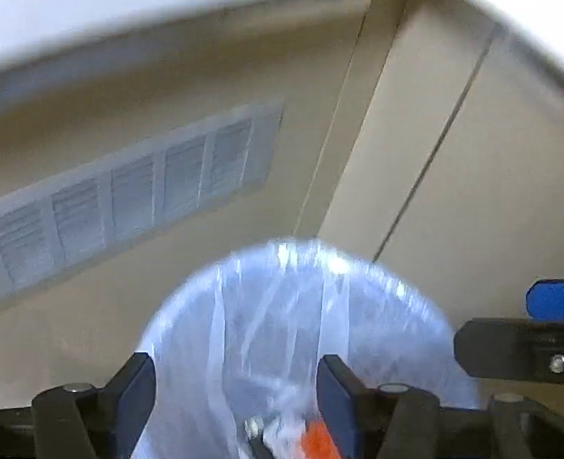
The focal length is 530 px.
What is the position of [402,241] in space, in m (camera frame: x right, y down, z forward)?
(0.108, 0.011, 0.464)

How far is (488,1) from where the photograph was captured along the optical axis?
27.8 centimetres

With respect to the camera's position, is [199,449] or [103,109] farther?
[199,449]

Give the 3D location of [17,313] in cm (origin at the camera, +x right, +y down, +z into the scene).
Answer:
(-17.6, 5.6, 31.6)

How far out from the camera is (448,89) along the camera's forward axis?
14.18 inches

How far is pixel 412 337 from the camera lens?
1.294 ft

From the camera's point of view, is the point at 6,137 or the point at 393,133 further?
the point at 393,133

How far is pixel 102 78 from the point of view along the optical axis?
0.771 feet

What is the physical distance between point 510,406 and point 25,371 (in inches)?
15.00

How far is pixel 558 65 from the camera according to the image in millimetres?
270

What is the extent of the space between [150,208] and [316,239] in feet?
0.853

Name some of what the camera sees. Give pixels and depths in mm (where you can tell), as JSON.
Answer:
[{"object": "pale blue mesh trash bin", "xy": [422, 327]}, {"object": "clear plastic bag", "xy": [295, 313]}, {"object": "grey louvred vent", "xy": [119, 207], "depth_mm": 314}]

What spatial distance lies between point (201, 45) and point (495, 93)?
0.199 m

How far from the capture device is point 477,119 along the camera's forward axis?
0.350m

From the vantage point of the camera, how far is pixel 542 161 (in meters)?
0.320

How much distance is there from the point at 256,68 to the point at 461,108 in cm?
15.5

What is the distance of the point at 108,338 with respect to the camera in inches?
16.47

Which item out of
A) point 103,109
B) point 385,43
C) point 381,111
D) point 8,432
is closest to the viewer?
point 8,432
